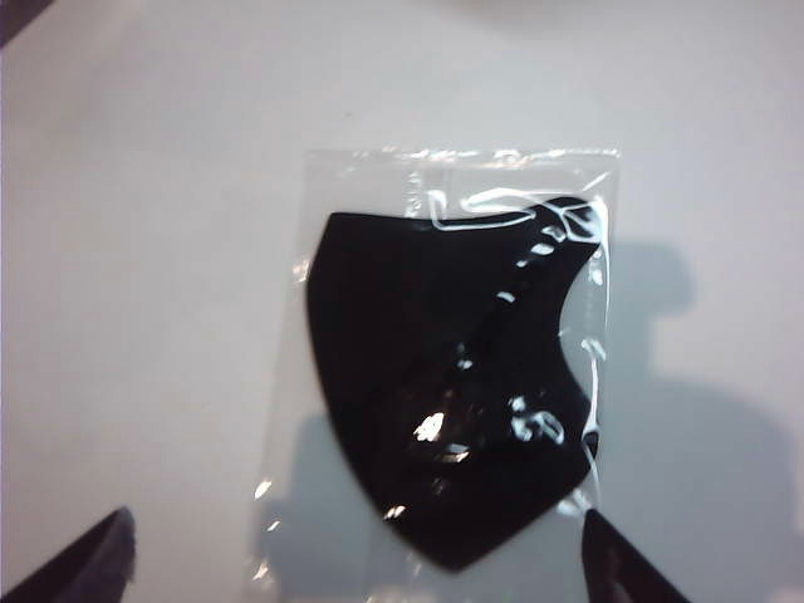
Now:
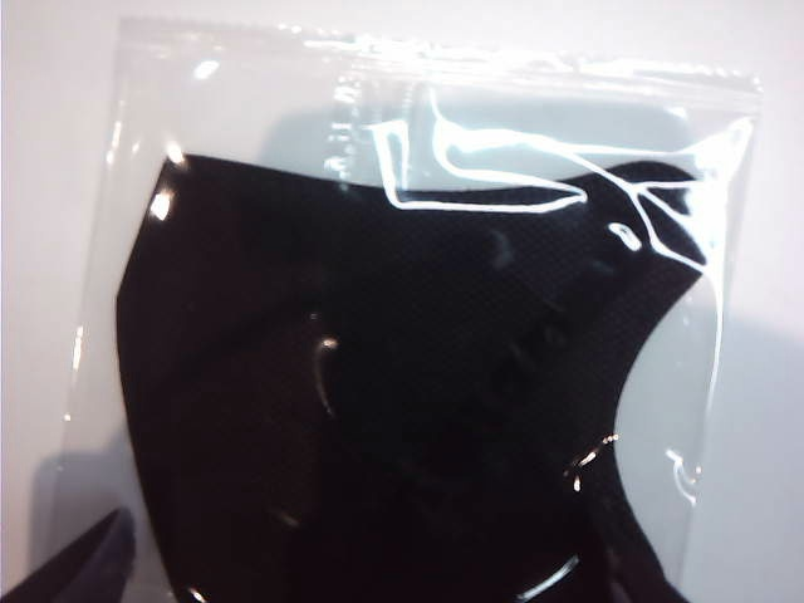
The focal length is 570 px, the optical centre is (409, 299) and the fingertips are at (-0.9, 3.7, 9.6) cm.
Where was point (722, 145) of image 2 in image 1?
[601, 184]
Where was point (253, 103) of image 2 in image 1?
[370, 185]
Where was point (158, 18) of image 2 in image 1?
[324, 149]
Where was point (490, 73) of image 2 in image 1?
[485, 162]
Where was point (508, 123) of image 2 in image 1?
[495, 184]
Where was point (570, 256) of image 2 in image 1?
[529, 244]
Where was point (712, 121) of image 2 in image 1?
[595, 174]
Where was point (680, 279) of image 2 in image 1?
[585, 252]
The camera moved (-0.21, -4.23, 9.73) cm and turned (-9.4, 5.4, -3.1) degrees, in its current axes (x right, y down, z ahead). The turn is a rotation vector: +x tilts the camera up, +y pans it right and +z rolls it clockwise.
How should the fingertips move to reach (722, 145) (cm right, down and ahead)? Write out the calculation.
Same point in image 1: (601, 184)
Lens distortion: small
Corrected for the turn = (601, 184) rotated by (9.4, -5.4, 3.1) degrees = (559, 97)
Shift in x = 559 - 722 = -163 px
Pixels from centre = 559 - 409 = 150 px
Depth = (focal length * move right - pixels from centre * move ahead) / shift = (570 * (-0.21) - 150 * 9.73) / (-163) = (-119.7 - 1459.5) / (-163) = -1579.2 / (-163) = 9.7 cm
Right of the camera = (x - centre x) * depth / focal length = (722 - 409) * 9.7 / 570 = 5.3 cm
Down from the camera = (y - centre y) * depth / focal length = (145 - 299) * 9.7 / 570 = -2.6 cm
From the fingertips = (right, down, depth) - fingertips = (5.3, -2.6, 9.7) - (-0.9, 3.7, 9.6) = (6.2, -6.3, 0.1) cm
Between the fingers? no
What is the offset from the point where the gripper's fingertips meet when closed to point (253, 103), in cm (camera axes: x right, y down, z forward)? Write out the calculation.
Same point in image 1: (370, 185)
Lens distortion: small
Corrected for the turn = (370, 185) rotated by (9.4, -5.4, 3.1) degrees = (321, 78)
Shift in x = 321 - 253 = 68 px
Pixels from centre = 321 - 409 = -88 px
Depth = (focal length * move right - pixels from centre * move ahead) / shift = (570 * (-0.21) - (-88) * 9.73) / 68 = (-119.7 - (-856.24)) / 68 = 736.54 / 68 = 10.8 cm
Right of the camera = (x - centre x) * depth / focal length = (253 - 409) * 10.8 / 570 = -3.0 cm
Down from the camera = (y - centre y) * depth / focal length = (103 - 299) * 10.8 / 570 = -3.7 cm
From the fingertips = (right, down, depth) - fingertips = (-3.0, -3.7, 10.8) - (-0.9, 3.7, 9.6) = (-2.1, -7.4, 1.2) cm
Between the fingers? no
